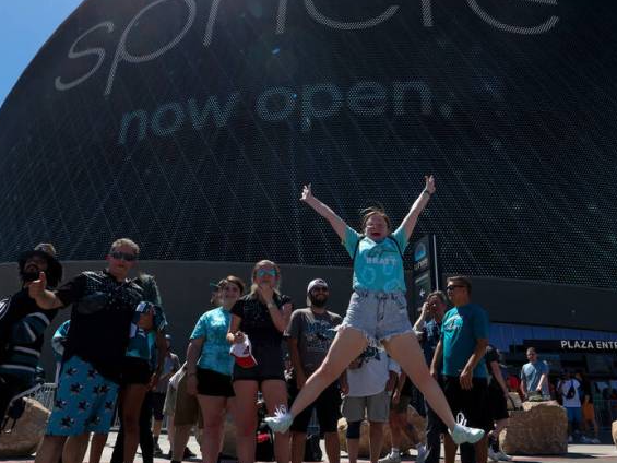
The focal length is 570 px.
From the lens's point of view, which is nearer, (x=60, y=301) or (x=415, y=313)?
(x=60, y=301)

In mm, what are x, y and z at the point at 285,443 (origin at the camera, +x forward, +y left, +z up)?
(3881, 142, -1404)

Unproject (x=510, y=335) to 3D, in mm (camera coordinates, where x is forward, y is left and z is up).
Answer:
(20566, -7442, -3830)

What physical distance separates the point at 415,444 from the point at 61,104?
96.1ft

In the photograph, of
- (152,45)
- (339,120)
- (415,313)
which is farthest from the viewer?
(152,45)

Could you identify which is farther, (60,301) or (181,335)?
(181,335)

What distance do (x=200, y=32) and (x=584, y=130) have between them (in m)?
18.8

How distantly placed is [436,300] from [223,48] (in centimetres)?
2338

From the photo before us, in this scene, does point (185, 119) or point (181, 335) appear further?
point (185, 119)

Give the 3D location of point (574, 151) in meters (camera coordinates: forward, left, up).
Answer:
(24.04, -11.74, 3.53)

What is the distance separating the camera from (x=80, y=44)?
34.4m

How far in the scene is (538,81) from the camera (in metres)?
24.9

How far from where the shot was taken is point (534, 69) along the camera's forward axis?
25145 mm

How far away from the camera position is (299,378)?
4.29 m

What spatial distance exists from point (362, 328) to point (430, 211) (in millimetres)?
19814

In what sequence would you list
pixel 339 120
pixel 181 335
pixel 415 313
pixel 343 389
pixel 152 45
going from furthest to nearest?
pixel 152 45, pixel 339 120, pixel 181 335, pixel 415 313, pixel 343 389

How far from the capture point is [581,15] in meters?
27.4

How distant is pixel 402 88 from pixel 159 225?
11.8 metres

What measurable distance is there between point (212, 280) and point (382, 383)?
50.4ft

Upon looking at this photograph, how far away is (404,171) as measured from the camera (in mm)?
22697

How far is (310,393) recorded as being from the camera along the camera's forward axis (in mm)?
3646

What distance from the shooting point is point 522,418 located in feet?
26.7

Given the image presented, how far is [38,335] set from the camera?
416 cm
